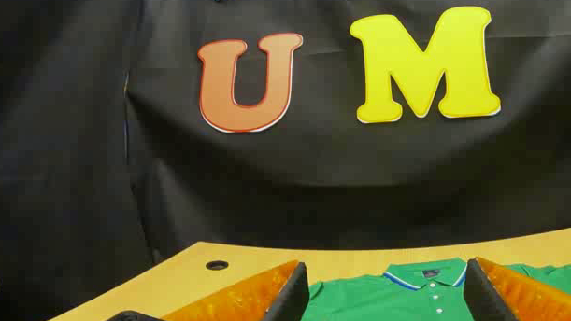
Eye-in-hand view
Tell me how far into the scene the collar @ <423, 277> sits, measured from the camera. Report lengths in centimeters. The collar @ <423, 277> sits about 48.7 cm away.
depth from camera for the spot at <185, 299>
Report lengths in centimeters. 53.2 cm from the camera.
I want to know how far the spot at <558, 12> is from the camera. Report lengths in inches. I'd estimate 17.6 in.
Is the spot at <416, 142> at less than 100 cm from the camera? Yes
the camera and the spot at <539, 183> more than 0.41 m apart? Yes
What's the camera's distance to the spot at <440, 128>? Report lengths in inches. The depth is 25.3 in.
